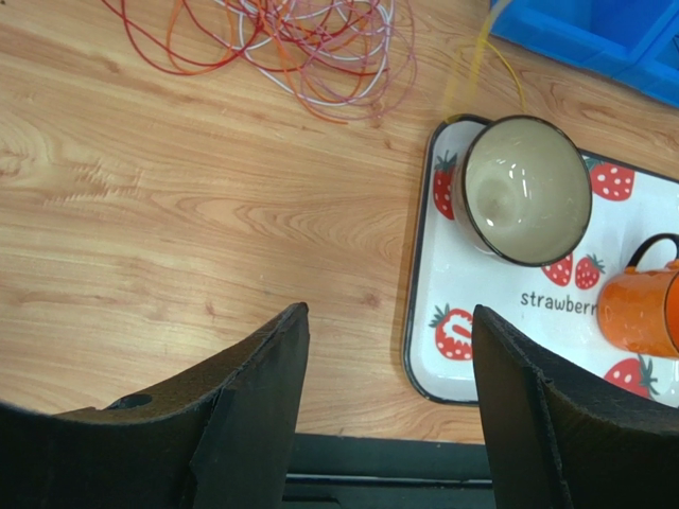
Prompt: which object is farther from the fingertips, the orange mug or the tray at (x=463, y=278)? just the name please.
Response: orange mug

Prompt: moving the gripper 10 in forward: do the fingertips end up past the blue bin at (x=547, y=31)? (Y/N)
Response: N.

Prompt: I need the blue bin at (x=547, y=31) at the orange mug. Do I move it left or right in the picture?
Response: right

